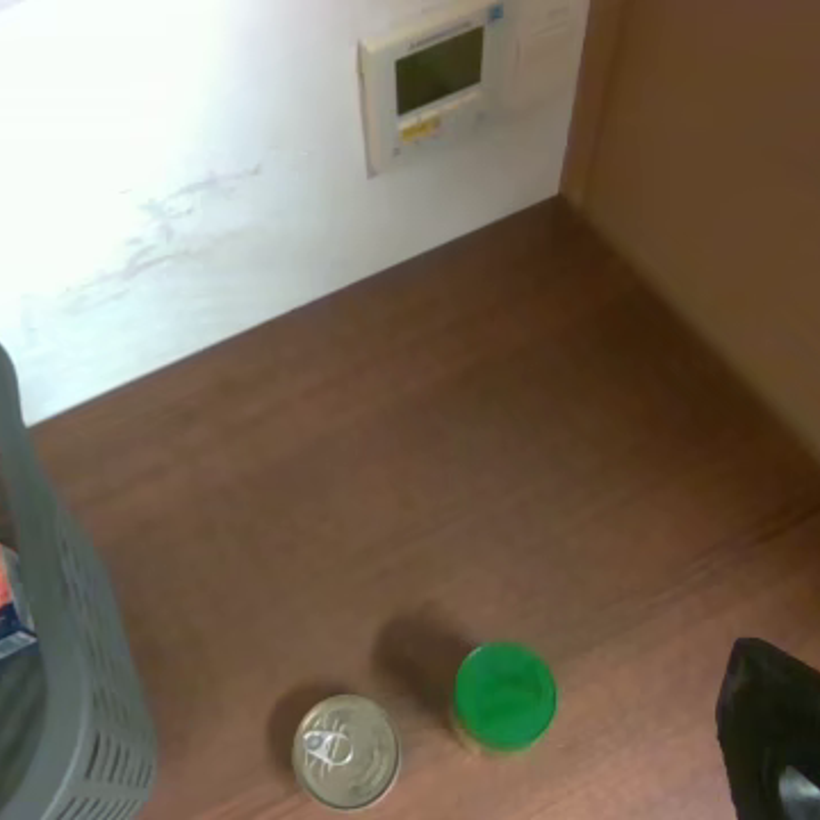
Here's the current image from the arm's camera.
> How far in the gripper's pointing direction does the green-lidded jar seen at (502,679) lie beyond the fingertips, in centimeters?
I'd say 29.3 cm.
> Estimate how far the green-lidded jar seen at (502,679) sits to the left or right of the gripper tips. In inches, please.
Probably 4.0 in right.
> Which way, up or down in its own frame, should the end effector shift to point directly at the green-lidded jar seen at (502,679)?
Go down.
